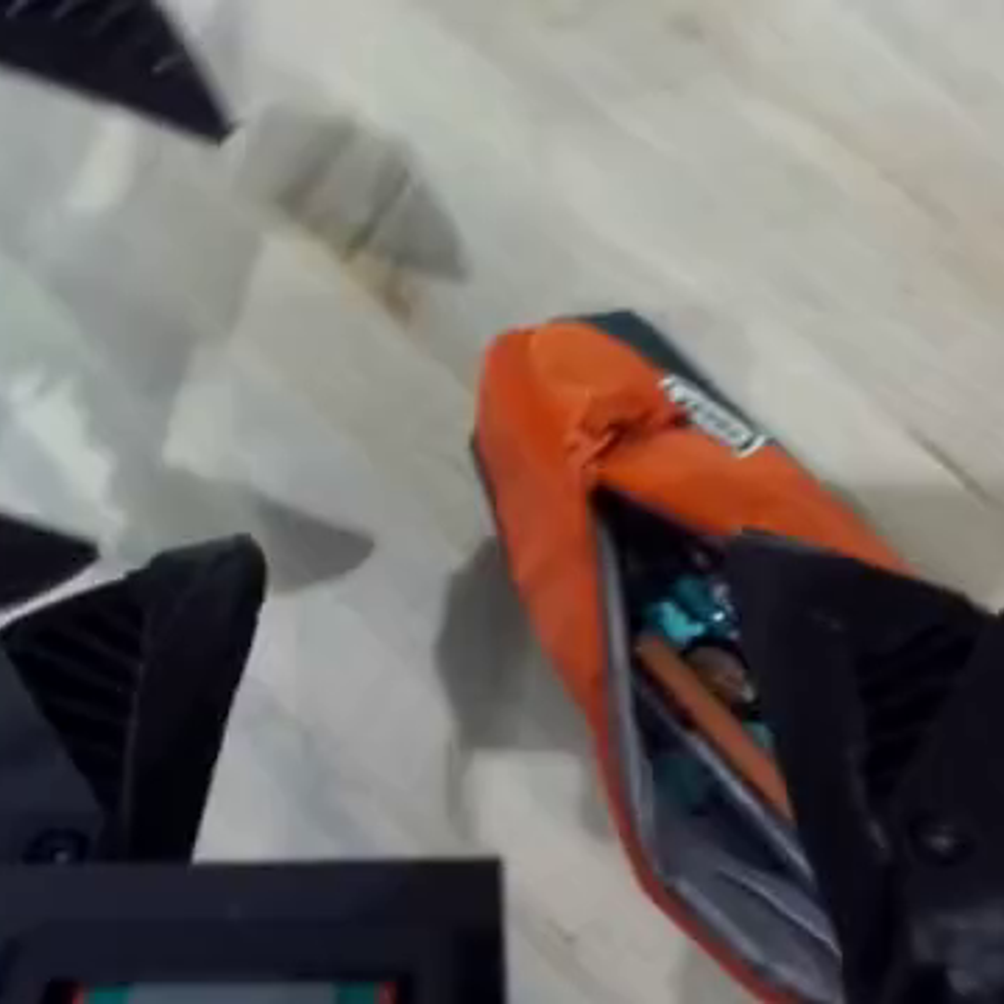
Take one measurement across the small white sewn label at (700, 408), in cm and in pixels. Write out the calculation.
True size ≈ 3.6 cm
Edge pixels: (661, 381), (754, 447)
Size in the image = √((754 - 661)² + (447 - 381)²) = 114 px
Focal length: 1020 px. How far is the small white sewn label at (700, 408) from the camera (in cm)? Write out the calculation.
Distance = focal length · true size / size in the image = 1020 · 3.6 / 114 = 32.2 cm
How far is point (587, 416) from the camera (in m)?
0.27
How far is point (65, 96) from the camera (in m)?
0.42
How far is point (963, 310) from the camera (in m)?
0.34
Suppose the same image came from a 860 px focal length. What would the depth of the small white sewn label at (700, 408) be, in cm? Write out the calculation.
Distance = focal length · true size / size in the image = 860 · 3.6 / 114 = 27.2 cm
